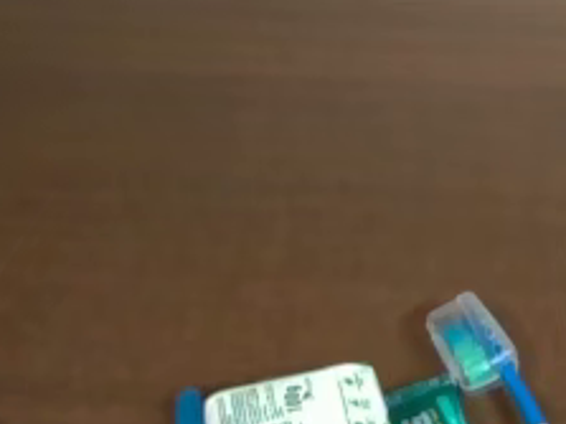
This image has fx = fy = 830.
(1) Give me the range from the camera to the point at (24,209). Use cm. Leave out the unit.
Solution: 40.3
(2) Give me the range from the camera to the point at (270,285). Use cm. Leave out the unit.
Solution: 35.3
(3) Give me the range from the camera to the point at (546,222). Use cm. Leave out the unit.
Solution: 37.1
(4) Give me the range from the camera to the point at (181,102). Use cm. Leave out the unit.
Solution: 47.2
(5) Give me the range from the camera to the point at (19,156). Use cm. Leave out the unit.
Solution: 43.9
